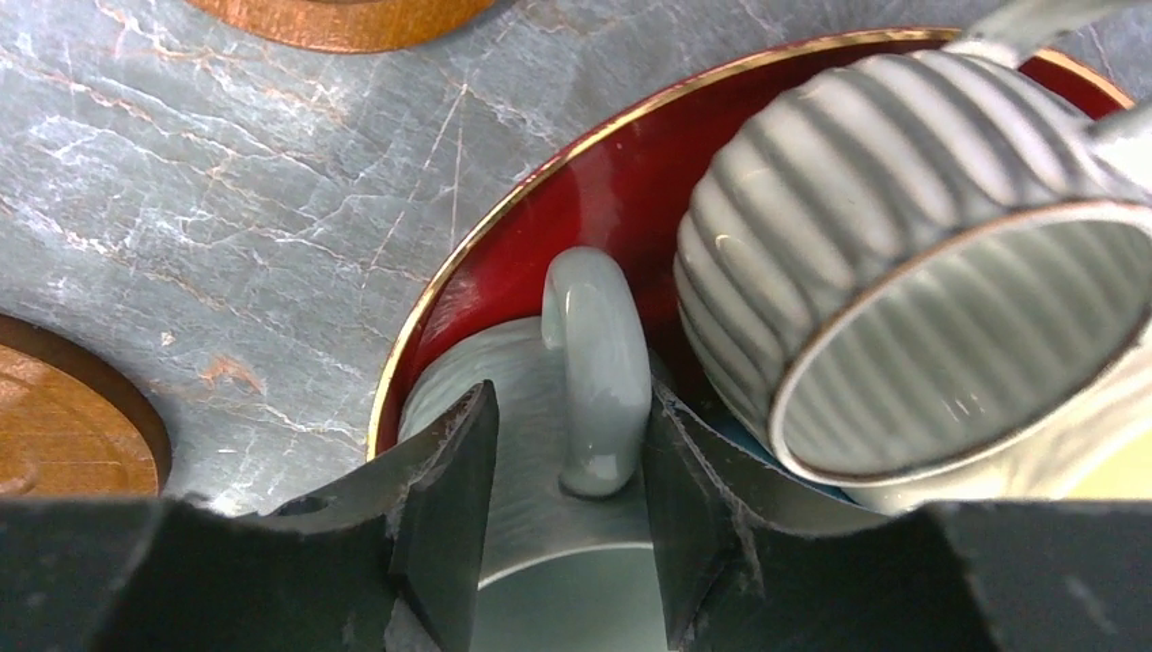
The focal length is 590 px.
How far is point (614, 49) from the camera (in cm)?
15.5
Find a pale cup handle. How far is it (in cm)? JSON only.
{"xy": [590, 319], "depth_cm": 13.4}
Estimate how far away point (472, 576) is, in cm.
10.4
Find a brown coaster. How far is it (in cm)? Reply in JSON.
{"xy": [86, 447], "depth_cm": 18.6}
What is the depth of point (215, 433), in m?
0.204
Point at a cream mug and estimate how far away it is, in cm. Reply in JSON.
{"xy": [913, 251], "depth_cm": 10.2}
